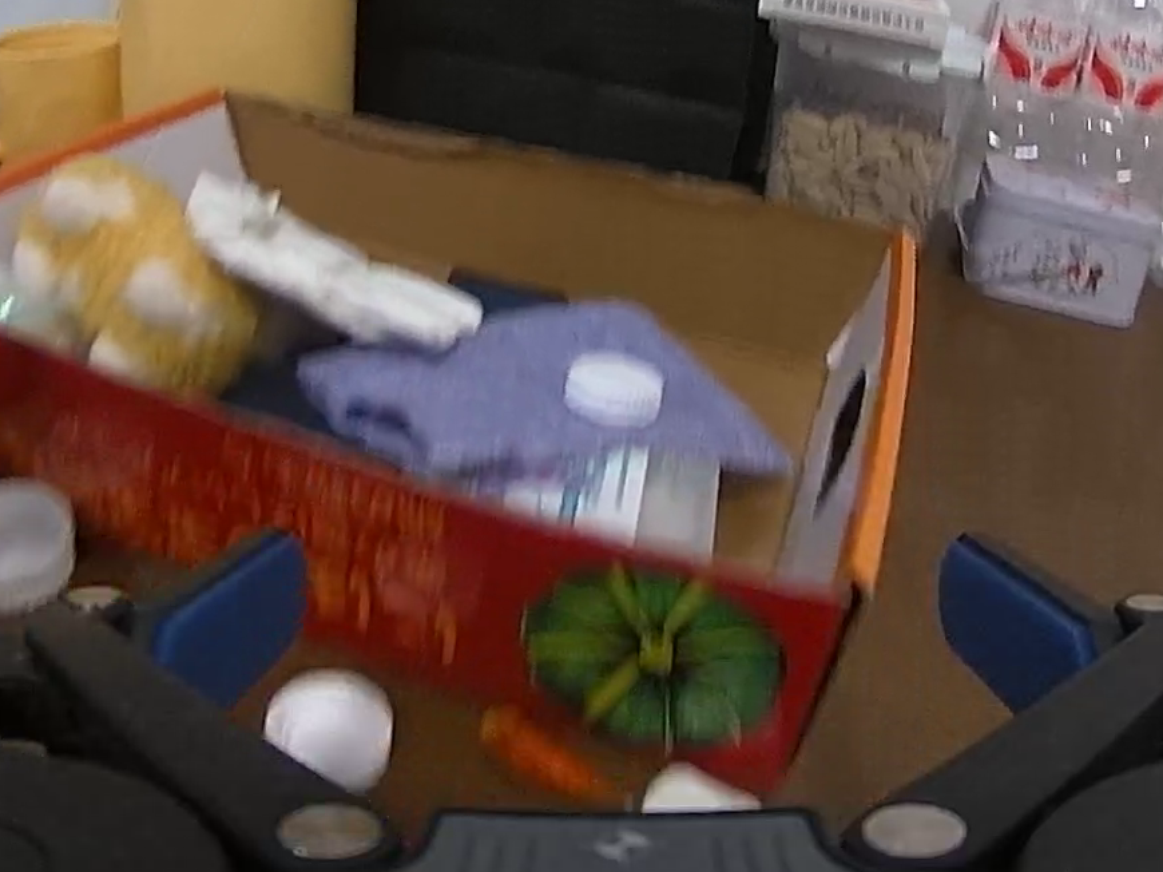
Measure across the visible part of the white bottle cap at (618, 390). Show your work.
Real size ~ 3.0 cm
Endpoints: (566, 383), (662, 397)
Apparent size = sqrt((662 - 566)**2 + (397 - 383)**2) = 97 px
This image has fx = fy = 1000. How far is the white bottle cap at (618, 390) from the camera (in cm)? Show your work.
Distance = focal length * real size / apparent size = 1000 * 3.0 / 97 = 30.9 cm
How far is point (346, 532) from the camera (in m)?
0.219
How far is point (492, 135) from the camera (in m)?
0.605
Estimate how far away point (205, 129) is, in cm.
43.7
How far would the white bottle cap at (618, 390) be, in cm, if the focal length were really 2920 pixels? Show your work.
Distance = focal length * real size / apparent size = 2920 * 3.0 / 97 = 90.3 cm
